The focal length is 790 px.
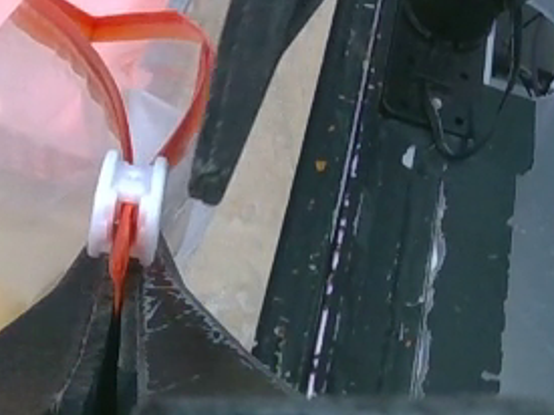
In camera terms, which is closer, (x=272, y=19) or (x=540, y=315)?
(x=272, y=19)

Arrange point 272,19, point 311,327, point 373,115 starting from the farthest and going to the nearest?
point 373,115
point 311,327
point 272,19

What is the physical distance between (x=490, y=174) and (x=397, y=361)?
15.1cm

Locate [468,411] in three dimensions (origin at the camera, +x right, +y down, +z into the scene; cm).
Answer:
(0.8, 0.8, 3.5)

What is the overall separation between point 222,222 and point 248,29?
16.00 inches

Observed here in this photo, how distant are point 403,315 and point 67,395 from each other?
445mm

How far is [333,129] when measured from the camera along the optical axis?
553 mm

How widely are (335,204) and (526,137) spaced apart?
0.154m

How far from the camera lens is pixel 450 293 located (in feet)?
1.692

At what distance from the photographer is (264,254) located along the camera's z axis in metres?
0.502

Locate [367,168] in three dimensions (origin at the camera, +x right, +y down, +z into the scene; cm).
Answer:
(6.0, -2.8, 54.4)

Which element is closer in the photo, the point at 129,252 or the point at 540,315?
the point at 129,252

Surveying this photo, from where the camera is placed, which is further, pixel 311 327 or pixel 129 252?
pixel 311 327

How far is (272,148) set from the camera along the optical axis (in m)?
0.534

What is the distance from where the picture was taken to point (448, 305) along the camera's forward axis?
0.512m

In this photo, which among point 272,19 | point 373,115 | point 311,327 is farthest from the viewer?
point 373,115

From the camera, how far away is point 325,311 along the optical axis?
19.50 inches

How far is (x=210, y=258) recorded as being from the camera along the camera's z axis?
0.491 meters

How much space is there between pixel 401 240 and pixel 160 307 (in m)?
0.435

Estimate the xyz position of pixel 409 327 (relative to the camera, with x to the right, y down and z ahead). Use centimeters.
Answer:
(7.9, 7.1, 50.3)

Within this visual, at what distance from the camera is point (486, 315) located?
0.516 metres

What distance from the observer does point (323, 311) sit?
1.625 feet

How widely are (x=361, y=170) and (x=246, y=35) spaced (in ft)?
1.468
